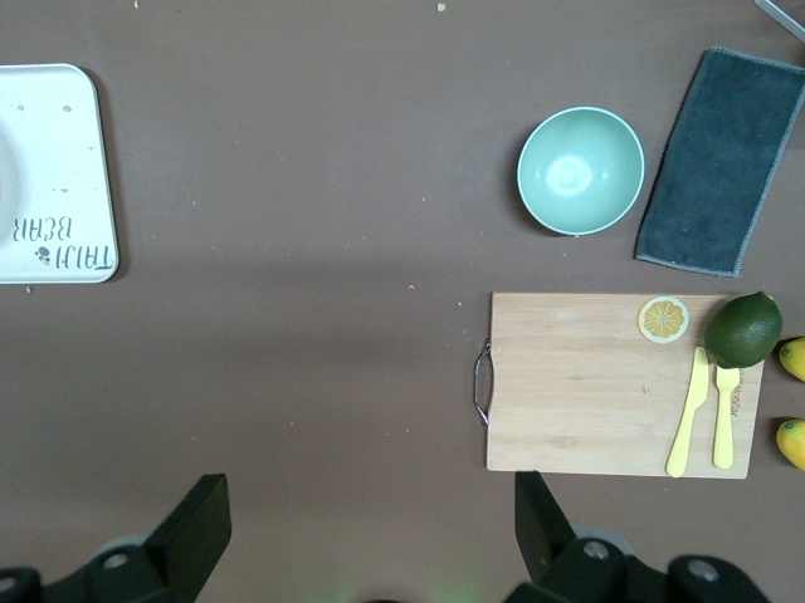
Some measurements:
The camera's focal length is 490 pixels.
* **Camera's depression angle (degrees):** 78
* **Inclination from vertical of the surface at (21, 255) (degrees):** 88
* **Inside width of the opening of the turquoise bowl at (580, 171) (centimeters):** 12.3
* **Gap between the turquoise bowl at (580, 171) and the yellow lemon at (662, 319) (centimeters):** 11.0
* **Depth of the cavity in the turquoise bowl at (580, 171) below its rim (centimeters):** 3.6
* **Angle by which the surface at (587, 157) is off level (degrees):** 19
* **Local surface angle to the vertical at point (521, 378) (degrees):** 89
